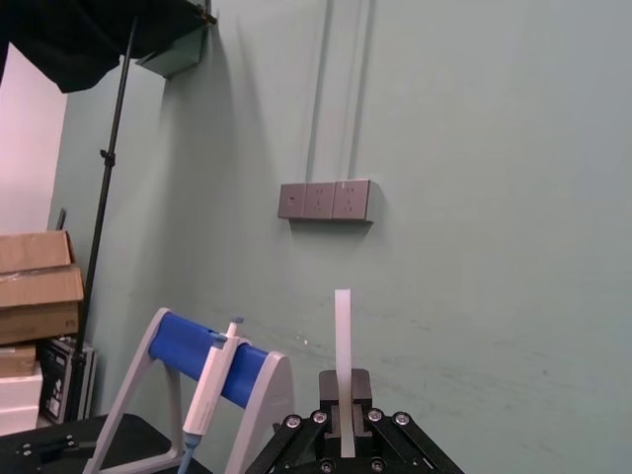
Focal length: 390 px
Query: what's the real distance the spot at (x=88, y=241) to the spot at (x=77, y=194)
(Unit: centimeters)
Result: 33.6
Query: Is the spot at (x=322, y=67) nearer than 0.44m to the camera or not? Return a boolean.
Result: false
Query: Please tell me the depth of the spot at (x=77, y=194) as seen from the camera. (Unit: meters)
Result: 2.020
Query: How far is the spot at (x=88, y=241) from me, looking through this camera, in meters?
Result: 1.856
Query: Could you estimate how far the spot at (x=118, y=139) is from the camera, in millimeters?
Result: 1708
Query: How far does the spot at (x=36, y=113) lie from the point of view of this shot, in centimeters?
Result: 218.4
